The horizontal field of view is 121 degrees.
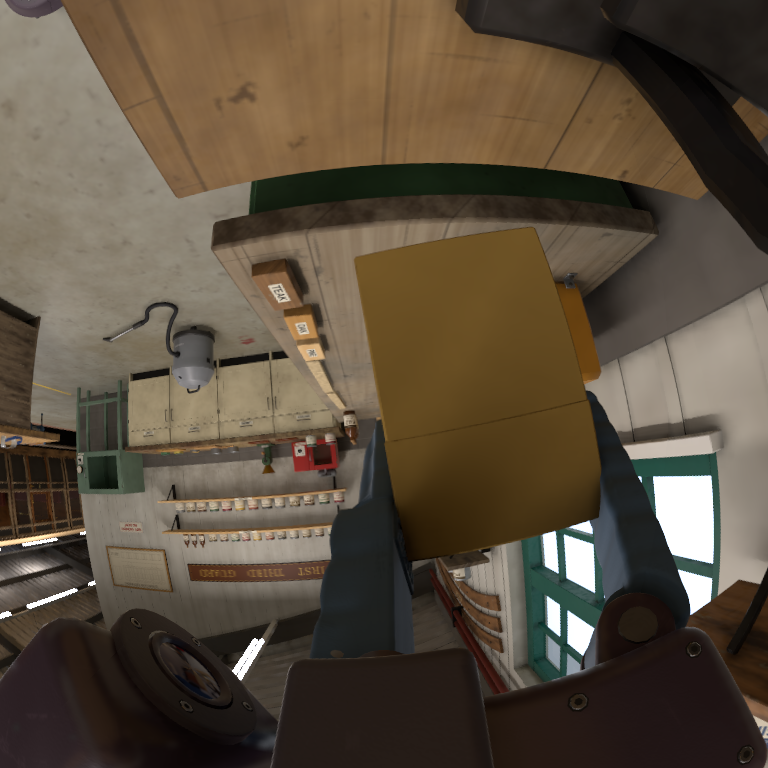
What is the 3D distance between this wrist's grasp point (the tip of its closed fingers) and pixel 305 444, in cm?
347.0

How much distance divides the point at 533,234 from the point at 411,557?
0.136 metres

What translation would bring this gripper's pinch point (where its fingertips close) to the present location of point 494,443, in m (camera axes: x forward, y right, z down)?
(-0.078, 0.030, -0.012)

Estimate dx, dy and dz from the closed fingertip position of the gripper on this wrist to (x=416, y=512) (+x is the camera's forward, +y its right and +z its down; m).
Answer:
(-0.078, 0.002, 0.012)

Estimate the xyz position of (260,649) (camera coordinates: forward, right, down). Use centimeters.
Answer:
(264.2, -116.3, 250.0)

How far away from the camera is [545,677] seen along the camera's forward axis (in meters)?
1.177

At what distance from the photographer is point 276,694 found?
2.416 metres

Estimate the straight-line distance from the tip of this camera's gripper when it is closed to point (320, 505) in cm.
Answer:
384.1

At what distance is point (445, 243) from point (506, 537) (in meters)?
0.115

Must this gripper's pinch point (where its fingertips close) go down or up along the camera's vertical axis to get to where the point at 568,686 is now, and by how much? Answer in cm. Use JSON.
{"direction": "down", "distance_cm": 2.6}

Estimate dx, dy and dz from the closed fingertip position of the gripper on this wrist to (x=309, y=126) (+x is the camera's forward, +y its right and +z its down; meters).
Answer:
(0.054, -0.074, -0.256)

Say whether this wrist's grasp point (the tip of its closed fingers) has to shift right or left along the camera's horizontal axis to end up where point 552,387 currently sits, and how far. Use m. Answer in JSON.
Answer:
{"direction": "right", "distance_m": 0.053}

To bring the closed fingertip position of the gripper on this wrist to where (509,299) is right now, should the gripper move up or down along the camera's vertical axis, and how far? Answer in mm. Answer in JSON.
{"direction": "up", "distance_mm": 66}

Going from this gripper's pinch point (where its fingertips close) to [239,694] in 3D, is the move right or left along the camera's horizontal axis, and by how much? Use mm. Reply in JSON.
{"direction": "left", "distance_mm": 46}

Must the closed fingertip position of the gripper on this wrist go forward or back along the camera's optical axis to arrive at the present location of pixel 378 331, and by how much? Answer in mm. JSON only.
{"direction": "back", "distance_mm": 66}

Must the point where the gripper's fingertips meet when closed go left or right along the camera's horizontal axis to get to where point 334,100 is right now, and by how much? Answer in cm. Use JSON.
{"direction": "left", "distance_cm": 5.0}

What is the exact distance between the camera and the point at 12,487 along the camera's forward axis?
4.205 m

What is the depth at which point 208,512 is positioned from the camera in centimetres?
365.8

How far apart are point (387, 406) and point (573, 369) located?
0.072 metres

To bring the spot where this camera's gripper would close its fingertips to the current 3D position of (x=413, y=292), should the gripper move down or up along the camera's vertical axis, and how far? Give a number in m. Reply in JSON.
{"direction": "up", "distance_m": 0.068}
